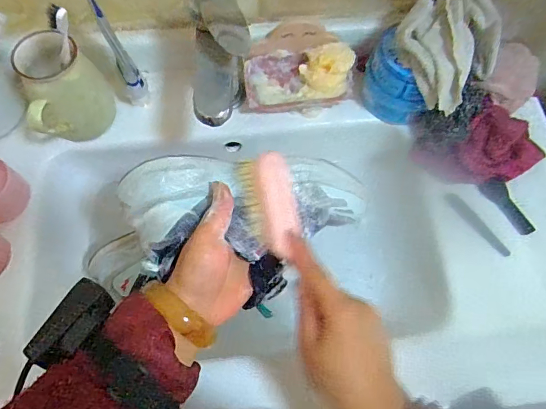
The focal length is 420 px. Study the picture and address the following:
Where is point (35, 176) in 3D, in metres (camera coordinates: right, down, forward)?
(-0.296, -0.035, 0.518)

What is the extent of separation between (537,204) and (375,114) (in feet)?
0.726

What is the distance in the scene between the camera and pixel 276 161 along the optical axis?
1.174 ft

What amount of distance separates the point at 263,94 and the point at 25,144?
310mm

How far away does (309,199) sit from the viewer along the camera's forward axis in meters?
0.396

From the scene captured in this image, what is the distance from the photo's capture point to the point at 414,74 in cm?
46.4

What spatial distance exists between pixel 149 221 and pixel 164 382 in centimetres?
13.1

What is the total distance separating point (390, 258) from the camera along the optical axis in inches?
21.70

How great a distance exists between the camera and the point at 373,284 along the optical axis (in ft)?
1.838

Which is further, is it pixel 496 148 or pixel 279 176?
pixel 496 148

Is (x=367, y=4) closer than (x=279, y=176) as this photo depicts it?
No

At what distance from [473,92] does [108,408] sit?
0.493 m

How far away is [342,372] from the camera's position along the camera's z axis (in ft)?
1.016

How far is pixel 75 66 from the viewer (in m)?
0.444

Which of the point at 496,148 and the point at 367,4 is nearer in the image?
the point at 496,148

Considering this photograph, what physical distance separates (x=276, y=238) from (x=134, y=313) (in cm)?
12.8

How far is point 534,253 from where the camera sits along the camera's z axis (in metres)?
0.478

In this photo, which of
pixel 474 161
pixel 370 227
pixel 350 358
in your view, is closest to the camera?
pixel 350 358

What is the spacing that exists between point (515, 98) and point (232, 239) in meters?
0.419

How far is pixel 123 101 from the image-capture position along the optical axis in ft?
1.781

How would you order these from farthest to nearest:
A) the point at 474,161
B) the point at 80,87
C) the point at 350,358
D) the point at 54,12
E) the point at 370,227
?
1. the point at 370,227
2. the point at 474,161
3. the point at 80,87
4. the point at 54,12
5. the point at 350,358

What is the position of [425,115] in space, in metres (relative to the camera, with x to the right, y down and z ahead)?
(0.191, -0.112, 0.520)

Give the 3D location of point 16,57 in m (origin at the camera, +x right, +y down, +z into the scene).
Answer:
(-0.272, -0.156, 0.440)
